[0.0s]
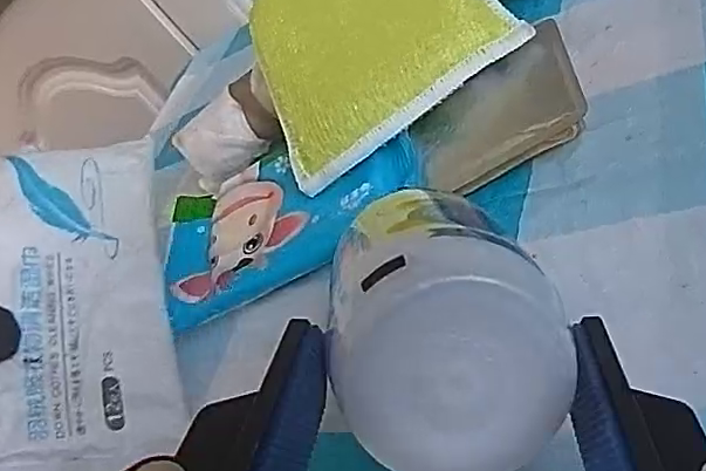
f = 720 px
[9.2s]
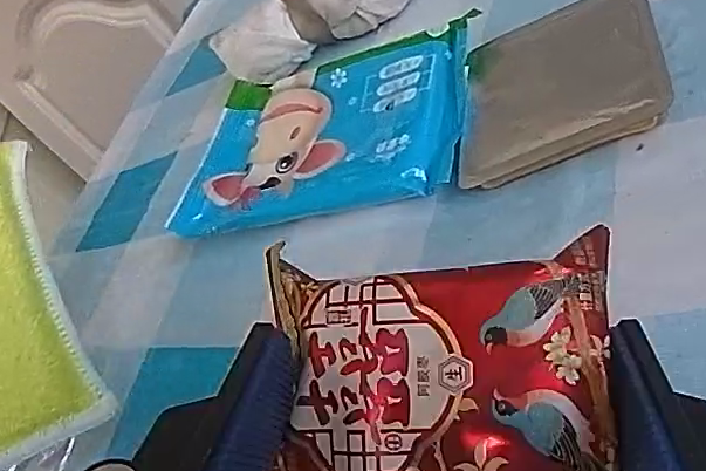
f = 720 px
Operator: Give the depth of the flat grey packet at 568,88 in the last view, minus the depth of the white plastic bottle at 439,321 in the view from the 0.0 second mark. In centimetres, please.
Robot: 9.4cm.
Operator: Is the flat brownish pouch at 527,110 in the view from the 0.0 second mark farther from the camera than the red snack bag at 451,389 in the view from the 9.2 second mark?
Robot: Yes.
